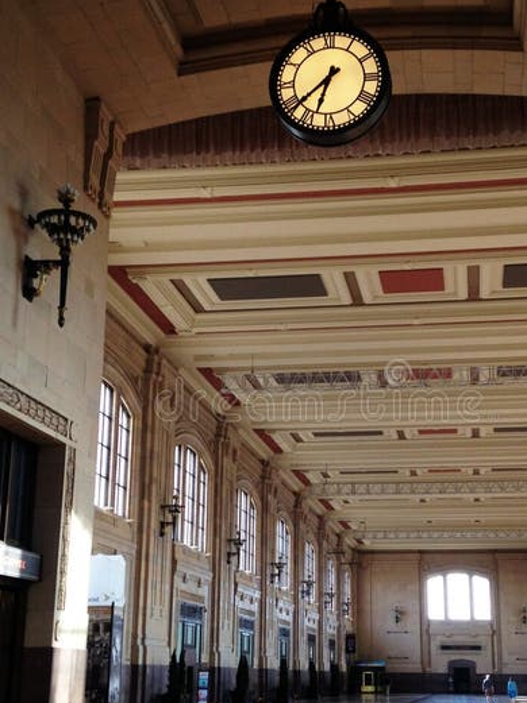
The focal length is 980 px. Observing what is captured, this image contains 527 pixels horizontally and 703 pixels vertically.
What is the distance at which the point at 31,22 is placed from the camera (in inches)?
342

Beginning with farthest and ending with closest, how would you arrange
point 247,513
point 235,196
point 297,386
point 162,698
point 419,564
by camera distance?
point 419,564 > point 247,513 > point 297,386 > point 162,698 > point 235,196

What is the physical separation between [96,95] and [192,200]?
3.94 m

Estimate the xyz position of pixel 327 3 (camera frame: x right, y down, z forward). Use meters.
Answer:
(0.52, -2.78, 7.94)

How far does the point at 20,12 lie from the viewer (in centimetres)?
852

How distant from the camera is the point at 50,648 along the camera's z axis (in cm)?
831

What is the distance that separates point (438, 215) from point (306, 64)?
6.29 m

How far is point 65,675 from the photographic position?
27.9ft

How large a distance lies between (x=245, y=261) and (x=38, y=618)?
324 inches

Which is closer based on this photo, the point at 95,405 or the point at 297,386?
the point at 95,405

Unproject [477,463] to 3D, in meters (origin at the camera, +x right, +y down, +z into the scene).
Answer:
(6.17, 3.23, 27.90)

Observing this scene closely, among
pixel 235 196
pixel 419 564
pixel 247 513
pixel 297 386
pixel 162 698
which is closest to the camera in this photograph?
pixel 235 196

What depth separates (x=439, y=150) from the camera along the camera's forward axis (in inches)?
431

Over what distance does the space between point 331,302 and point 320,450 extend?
10812 mm

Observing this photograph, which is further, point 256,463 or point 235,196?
point 256,463

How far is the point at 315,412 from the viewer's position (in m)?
23.7

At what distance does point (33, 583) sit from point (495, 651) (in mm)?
38246

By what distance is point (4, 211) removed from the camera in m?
7.93

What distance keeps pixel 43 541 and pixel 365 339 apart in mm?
10963

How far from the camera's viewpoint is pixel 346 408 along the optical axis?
75.4ft

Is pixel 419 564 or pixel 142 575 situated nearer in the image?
pixel 142 575

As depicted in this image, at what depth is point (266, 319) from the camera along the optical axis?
18289 mm

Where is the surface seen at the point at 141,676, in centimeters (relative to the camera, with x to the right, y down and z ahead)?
(-222, 592, 1784)
